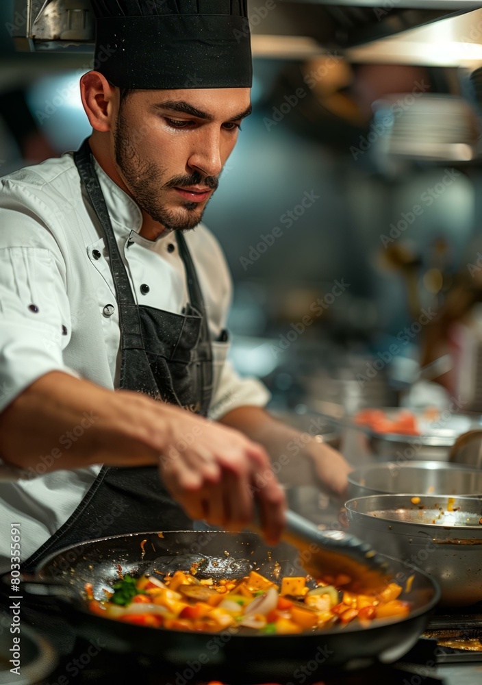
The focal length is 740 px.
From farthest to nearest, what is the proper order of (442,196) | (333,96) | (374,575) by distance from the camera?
(442,196)
(333,96)
(374,575)

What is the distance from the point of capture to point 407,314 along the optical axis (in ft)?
17.9

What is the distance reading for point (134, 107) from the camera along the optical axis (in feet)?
3.80

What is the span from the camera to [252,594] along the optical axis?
1011mm

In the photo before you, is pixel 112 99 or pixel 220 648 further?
pixel 112 99

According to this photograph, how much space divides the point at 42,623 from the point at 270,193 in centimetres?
557

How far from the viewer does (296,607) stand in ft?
3.10

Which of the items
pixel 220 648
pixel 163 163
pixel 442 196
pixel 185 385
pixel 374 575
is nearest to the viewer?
pixel 220 648

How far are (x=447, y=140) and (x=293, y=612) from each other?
2.39 m

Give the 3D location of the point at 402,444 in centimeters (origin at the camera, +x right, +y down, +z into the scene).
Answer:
(39, 25, 179)

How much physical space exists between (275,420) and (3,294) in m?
0.83

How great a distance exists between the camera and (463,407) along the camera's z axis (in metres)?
2.95

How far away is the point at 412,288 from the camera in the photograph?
3.84 meters

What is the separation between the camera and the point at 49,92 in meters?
3.25

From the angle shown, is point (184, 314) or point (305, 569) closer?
point (305, 569)

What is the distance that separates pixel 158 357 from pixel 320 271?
5.39 m

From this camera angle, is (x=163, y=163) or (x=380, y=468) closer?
(x=163, y=163)

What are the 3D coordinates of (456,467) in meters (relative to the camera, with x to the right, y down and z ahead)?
(0.40, 0.23, 1.38)

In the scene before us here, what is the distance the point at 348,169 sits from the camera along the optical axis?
613 cm

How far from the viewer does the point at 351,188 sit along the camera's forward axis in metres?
6.39

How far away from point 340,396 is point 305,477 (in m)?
1.56

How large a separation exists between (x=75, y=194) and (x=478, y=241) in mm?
3248

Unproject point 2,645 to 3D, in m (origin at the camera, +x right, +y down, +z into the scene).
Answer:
(-0.31, 0.39, 0.96)
